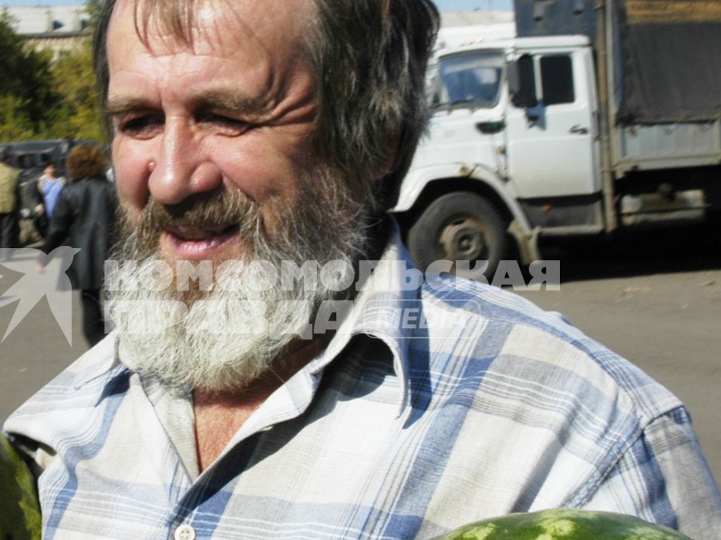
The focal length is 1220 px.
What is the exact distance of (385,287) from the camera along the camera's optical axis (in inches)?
75.7

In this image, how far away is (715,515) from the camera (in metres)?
1.71

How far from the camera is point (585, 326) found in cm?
1231

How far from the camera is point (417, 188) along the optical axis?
47.1 ft

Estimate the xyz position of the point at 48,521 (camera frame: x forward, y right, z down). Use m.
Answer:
(1.90, -0.50, 0.40)

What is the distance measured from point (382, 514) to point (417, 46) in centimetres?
88

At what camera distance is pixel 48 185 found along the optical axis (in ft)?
75.1

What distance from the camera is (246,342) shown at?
1.92 m

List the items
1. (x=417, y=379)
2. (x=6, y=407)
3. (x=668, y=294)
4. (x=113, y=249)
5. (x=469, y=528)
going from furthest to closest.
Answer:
(x=668, y=294)
(x=6, y=407)
(x=113, y=249)
(x=417, y=379)
(x=469, y=528)

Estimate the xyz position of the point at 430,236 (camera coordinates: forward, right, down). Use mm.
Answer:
(14413, 817, -388)

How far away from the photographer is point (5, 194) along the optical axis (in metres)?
21.6

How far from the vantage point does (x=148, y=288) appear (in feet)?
6.73

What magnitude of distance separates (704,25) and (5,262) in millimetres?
13534

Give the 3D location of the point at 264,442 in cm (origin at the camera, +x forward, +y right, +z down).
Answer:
(182, -14, 26)

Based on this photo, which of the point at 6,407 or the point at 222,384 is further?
the point at 6,407

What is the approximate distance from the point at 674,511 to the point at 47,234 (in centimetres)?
857

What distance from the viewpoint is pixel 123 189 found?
2.00 metres

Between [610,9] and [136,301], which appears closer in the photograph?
[136,301]

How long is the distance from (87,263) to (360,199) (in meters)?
7.39

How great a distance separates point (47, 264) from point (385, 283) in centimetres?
901

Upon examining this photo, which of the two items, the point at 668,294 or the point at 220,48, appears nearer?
the point at 220,48

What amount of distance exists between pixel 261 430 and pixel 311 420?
79 millimetres

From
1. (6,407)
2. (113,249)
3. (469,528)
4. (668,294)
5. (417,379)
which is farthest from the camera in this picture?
(668,294)
